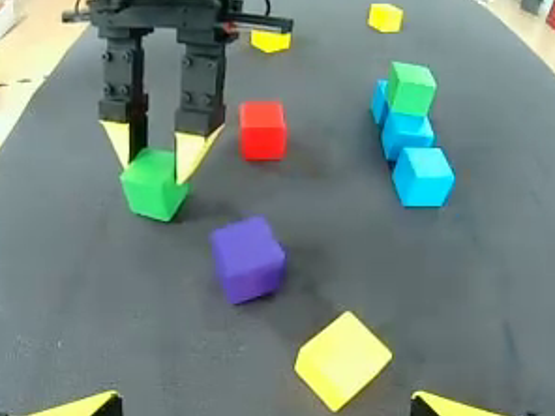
Gust hitting the blue cube located at x=424, y=178 on its centre-facing side: would it move right or left in the photo? right
A tray lid slides in from the camera's right side. Which is hidden last: the blue cube located at x=424, y=178 or the green cube located at x=149, y=178? the green cube
A person stands across from the camera looking straight at it. To that person, is the purple cube located at x=250, y=255 on the left or right side of the yellow cube located at x=345, y=356? right
To bring the yellow cube located at x=345, y=356 into the middle of the view after focusing on the green cube located at x=149, y=178, should I tell the operator to pan left or right? right
